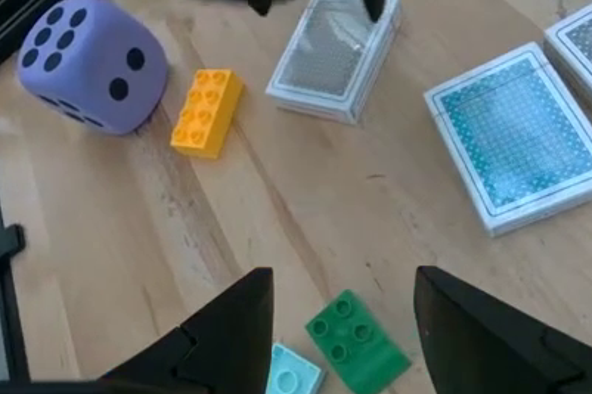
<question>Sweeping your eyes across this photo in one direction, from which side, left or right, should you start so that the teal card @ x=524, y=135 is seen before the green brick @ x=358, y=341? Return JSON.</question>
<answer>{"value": "right"}</answer>
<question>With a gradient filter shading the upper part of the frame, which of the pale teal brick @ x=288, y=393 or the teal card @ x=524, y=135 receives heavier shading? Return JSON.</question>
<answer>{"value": "the teal card"}</answer>
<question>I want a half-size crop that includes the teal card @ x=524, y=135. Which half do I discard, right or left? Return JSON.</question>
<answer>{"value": "left"}</answer>
